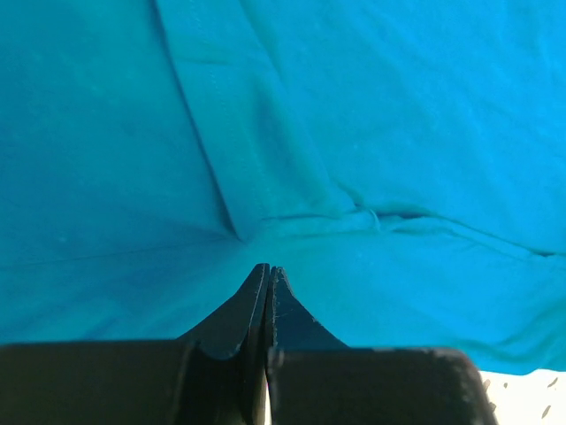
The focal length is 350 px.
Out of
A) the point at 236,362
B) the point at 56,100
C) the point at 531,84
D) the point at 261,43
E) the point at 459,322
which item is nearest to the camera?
the point at 236,362

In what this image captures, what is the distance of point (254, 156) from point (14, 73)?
0.309ft

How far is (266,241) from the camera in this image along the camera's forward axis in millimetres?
182

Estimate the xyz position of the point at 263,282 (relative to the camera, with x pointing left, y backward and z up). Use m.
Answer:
(0.009, -0.119, -0.023)

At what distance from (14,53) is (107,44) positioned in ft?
0.097

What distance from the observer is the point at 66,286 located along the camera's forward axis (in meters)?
0.144

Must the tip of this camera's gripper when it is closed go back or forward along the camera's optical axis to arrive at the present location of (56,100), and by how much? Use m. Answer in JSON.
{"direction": "back", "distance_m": 0.022}

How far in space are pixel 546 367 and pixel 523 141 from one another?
0.276m

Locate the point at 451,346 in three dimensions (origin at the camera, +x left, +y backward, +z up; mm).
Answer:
(-133, -280, -107)

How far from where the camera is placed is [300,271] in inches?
7.81

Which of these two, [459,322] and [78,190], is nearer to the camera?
[78,190]

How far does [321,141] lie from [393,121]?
0.047 m

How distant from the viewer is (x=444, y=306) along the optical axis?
26.2 cm

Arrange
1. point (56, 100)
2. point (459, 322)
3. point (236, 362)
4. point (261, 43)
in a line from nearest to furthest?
1. point (236, 362)
2. point (56, 100)
3. point (261, 43)
4. point (459, 322)

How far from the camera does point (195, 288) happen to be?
0.171 m

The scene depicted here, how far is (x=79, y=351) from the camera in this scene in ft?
0.107

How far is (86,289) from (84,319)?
0.046 feet

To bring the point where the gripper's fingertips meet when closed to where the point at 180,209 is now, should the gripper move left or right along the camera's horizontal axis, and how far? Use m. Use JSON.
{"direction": "left", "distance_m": 0.041}

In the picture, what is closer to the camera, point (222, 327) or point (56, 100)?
point (222, 327)

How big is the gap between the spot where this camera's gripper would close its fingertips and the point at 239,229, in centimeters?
3.4

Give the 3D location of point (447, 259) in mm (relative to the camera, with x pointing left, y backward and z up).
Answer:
(-115, -249, -32)

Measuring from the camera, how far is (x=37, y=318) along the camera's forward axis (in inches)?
5.62

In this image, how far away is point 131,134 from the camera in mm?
140

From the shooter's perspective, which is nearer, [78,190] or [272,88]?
[78,190]

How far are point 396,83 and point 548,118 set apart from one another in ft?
0.477

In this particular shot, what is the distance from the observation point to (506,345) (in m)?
0.316

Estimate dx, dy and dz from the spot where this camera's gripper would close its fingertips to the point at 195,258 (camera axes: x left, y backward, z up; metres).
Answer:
(0.037, -0.019, 0.003)
